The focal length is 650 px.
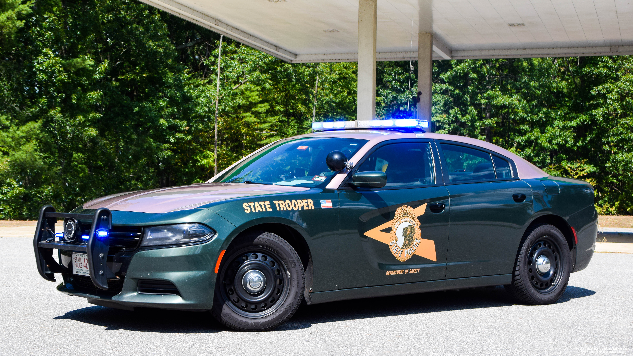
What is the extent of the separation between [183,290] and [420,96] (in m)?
15.2

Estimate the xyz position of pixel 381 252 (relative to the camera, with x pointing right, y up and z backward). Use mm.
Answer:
(553, -634, -5520)

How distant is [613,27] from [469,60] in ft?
74.8

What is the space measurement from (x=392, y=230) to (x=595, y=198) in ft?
119

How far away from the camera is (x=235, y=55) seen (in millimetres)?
41688

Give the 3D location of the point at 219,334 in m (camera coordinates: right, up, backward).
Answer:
(-0.73, -1.18, -4.89)

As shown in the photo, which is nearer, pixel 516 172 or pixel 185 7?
pixel 516 172

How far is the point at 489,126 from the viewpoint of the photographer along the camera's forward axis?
39562 mm

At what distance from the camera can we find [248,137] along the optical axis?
1660 inches

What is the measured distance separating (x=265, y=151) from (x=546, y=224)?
294cm

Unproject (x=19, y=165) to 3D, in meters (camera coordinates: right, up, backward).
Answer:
(-12.44, 0.51, -27.20)

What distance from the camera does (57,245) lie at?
497cm

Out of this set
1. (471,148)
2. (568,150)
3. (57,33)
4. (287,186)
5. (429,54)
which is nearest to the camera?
(287,186)

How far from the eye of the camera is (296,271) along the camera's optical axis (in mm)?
5066

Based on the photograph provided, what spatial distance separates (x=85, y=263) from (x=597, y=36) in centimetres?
1672

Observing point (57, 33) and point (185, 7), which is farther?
point (57, 33)

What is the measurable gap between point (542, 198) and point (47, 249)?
15.1 feet

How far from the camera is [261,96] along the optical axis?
4244cm

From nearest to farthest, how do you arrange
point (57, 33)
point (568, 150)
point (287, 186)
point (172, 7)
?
point (287, 186) < point (172, 7) < point (57, 33) < point (568, 150)

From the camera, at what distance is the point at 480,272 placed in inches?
241

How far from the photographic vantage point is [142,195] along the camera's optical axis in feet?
17.2

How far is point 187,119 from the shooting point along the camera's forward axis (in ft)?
121

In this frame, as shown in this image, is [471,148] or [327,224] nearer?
[327,224]
